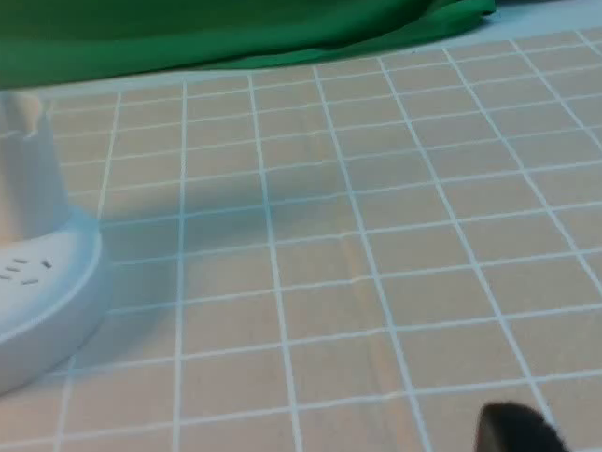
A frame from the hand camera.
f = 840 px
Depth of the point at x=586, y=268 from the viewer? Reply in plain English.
The depth is 38.9 centimetres.

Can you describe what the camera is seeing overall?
The view shows a beige tiled surface with pale grid lines running across it. A green cloth hangs along the top, and a white object with a rounded base and an upright part stands at the left. A dark, blurry shape pokes in at the bottom right.

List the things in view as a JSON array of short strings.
["beige tiled surface", "green cloth", "white object with a rounded base", "dark blurry shape"]

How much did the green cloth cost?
I can't tell the cloth's price from a photo.

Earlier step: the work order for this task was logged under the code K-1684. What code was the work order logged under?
The work order was logged under K-1684.

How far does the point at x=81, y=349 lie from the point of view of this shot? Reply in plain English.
That's 37.2 centimetres.

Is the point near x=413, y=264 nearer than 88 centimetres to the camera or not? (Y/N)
Y

